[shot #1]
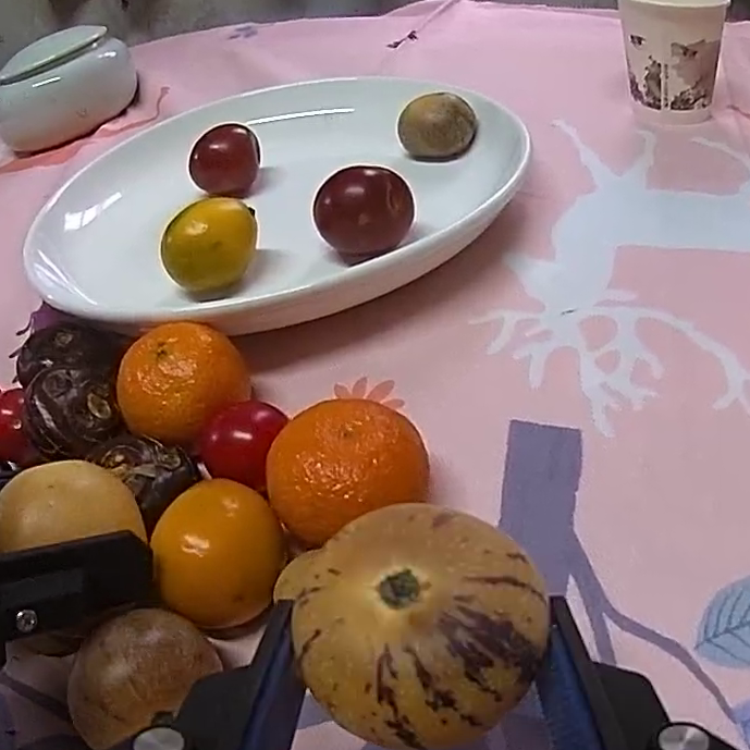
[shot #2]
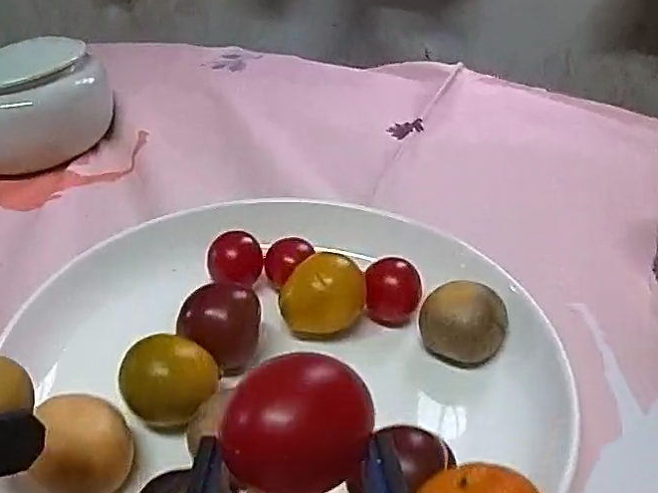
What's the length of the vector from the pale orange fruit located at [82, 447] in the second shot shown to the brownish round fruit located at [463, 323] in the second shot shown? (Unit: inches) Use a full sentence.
The pale orange fruit located at [82, 447] in the second shot shown and the brownish round fruit located at [463, 323] in the second shot shown are 6.8 inches apart.
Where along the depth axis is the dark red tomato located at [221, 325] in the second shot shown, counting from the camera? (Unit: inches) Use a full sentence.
The camera depth at the dark red tomato located at [221, 325] in the second shot shown is 10.5 inches.
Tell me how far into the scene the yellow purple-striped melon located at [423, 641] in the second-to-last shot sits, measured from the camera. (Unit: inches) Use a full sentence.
The image puts the yellow purple-striped melon located at [423, 641] in the second-to-last shot at a depth of 3.7 inches.
